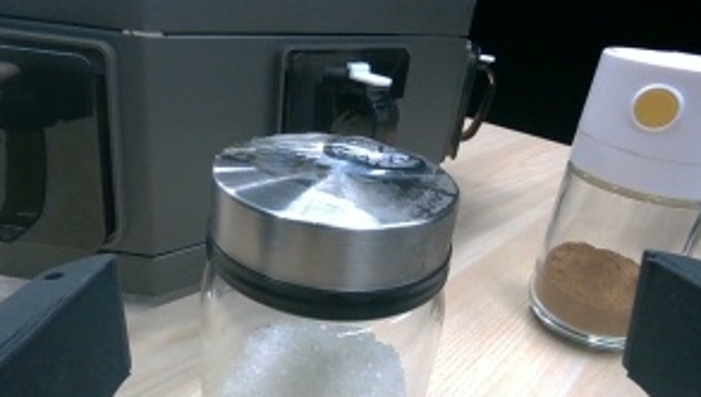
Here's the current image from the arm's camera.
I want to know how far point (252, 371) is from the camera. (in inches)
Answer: ~4.2 inches
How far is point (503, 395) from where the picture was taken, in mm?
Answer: ~212 millimetres
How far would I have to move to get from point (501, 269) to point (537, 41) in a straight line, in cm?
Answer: ~93.0 centimetres
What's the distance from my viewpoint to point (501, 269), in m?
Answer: ~0.313 metres
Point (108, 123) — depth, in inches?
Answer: ~7.6 inches
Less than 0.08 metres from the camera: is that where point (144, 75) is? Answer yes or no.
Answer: no
